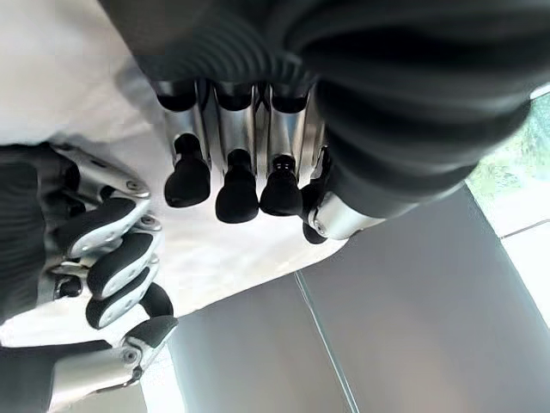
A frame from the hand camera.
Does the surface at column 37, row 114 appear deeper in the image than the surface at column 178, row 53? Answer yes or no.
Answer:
yes
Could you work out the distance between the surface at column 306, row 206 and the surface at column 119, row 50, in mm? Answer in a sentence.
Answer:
It comes to 95 mm.
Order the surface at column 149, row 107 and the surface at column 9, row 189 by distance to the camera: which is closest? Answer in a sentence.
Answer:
The surface at column 9, row 189 is nearer.
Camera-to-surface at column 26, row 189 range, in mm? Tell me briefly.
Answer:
About 107 mm.
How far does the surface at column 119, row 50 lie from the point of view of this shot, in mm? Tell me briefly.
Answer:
Roughly 102 mm from the viewpoint.
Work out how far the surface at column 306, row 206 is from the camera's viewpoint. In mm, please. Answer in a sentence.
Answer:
The depth is 122 mm.
